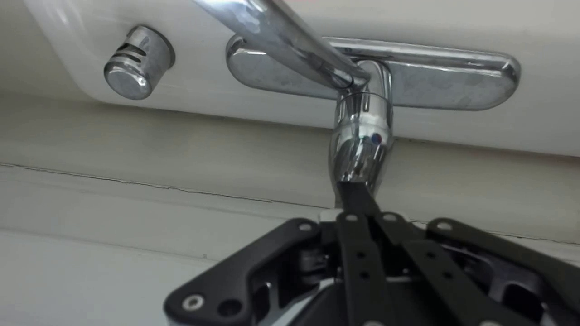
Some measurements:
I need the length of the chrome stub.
It comes to about 6.8 cm.
